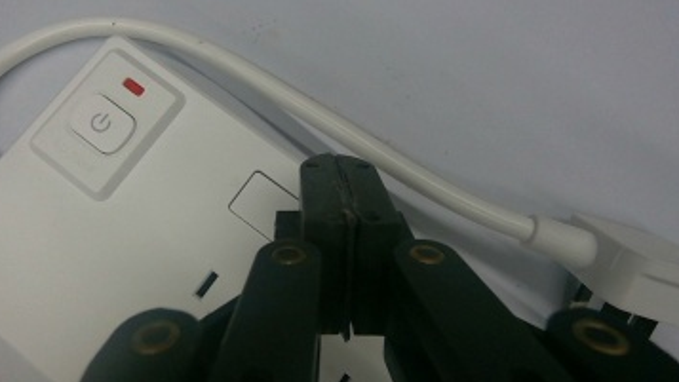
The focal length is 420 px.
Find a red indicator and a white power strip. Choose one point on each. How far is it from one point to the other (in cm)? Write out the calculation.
Red indicator: at (128, 84), depth ≈ 11.7 cm
White power strip: at (128, 198), depth ≈ 11.3 cm
Gap in the image plane ≈ 3.2 cm
Depth gap = 11.7 - 11.3 = 0.4 cm
Straight-line distance = √(gap in the image plane² + depth gap²) = √(3.2² + 0.4²) = 3.2 cm
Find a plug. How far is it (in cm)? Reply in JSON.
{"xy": [643, 272], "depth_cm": 10.1}
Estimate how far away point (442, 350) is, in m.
0.054
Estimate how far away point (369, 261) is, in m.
0.076
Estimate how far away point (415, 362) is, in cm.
6.5
